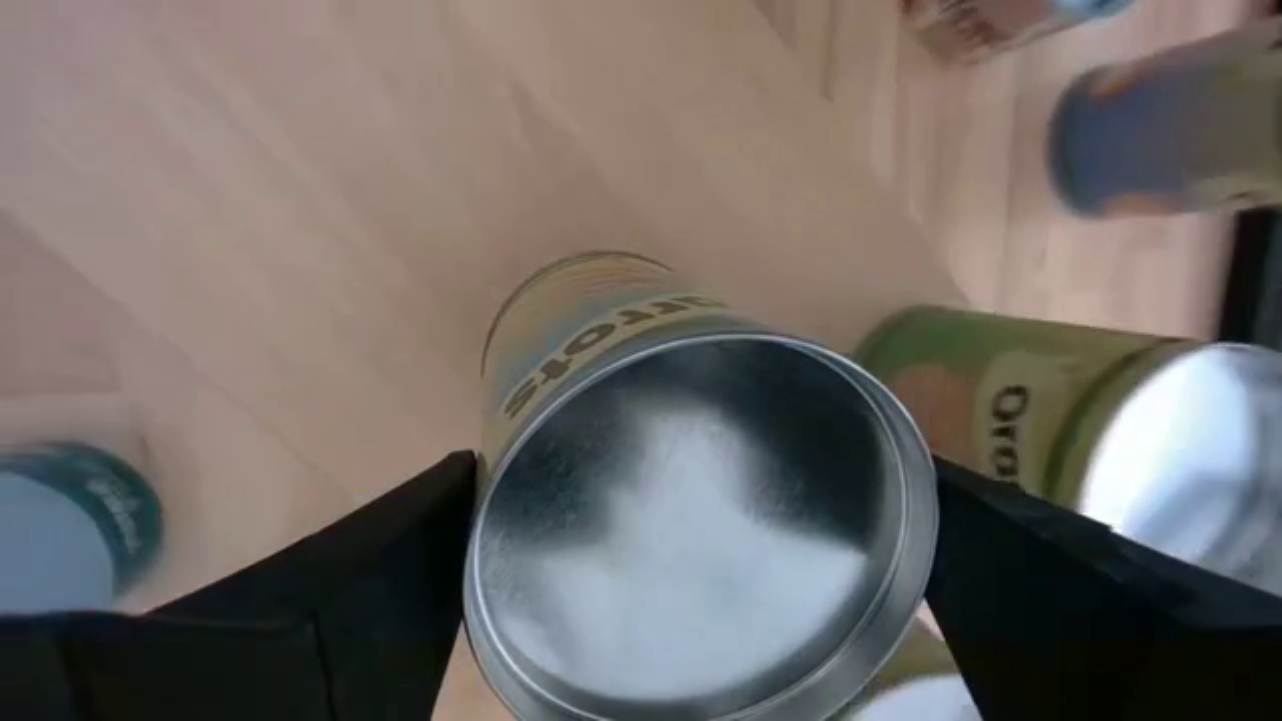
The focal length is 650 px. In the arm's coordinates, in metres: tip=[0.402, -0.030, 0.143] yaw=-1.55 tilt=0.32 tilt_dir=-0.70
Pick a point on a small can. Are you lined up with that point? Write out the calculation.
Small can: pixel (1118, 419)
Where the gripper would land: (700, 473)
Gap right in the picture ≈ 0.097 m
Gap up in the picture ≈ 0.003 m
Picture right, in the arm's axes = (cos(yaw), sin(yaw)) = (cos(-1.55), sin(-1.55)) = (0.021, -1.000)
Picture up, in the arm's axes = (-sin(yaw), cos(yaw)) = (1.000, 0.021)
Move = gap right × picture right + gap up × picture up = 0.097 × (0.021, -1.000) + 0.003 × (1.000, 0.021) = (0.005, -0.097) m
New position = tip + move = (0.402, -0.030) + (0.005, -0.097) = (0.407, -0.127) m
Distance to move = √(0.005² + (-0.097)²) = 0.097 m
Lined up (within 0.02 m)? 0.097 ≥ 0.02, so no
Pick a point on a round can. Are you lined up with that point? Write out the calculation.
Round can: pixel (83, 527)
Where the gripper would land: (700, 473)
Gap right in the picture ≈ -0.159 m
Gap up in the picture ≈ -0.043 m
Picture right, in the arm's axes = (cos(yaw), sin(yaw)) = (cos(-1.55), sin(-1.55)) = (0.021, -1.000)
Picture up, in the arm's axes = (-sin(yaw), cos(yaw)) = (1.000, 0.021)
Move = gap right × picture right + gap up × picture up = -0.159 × (0.021, -1.000) + (-0.043) × (1.000, 0.021) = (-0.046, 0.158) m
New position = tip + move = (0.402, -0.030) + (-0.046, 0.158) = (0.356, 0.128) m
Distance to move = √((-0.046)² + 0.158²) = 0.165 m
Lined up (within 0.02 m)? 0.165 ≥ 0.02, so no
